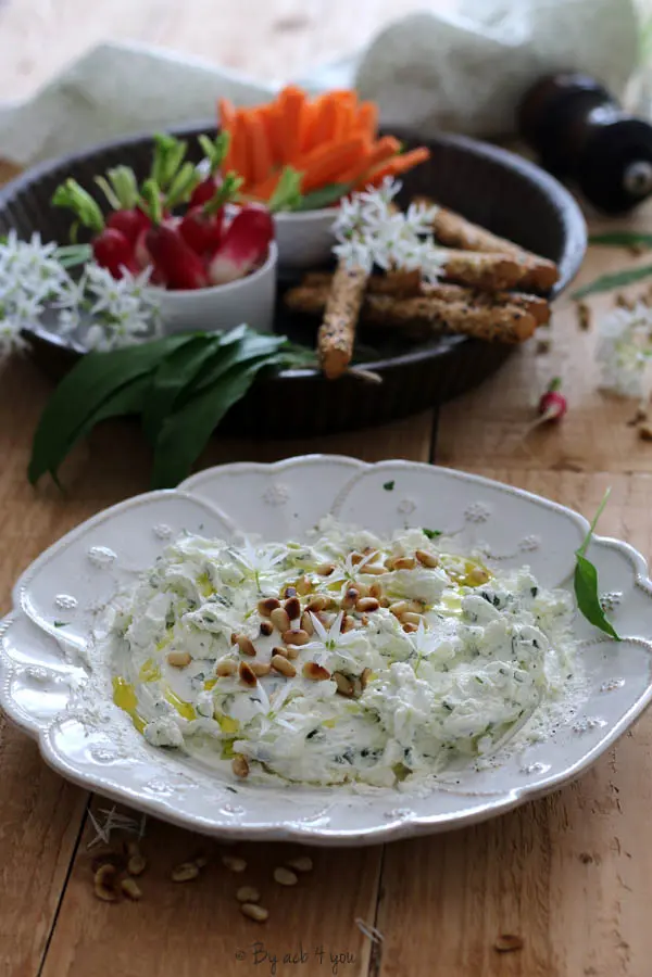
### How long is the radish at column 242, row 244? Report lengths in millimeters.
About 45 mm.

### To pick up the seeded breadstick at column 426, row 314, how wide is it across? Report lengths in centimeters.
About 2.0 cm.

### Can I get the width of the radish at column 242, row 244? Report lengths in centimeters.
About 2.2 cm.

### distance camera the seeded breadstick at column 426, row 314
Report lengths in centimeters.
About 88.1 cm.

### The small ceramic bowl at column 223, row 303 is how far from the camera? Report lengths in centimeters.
About 89.2 cm.

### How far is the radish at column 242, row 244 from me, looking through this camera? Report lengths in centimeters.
About 89.8 cm.

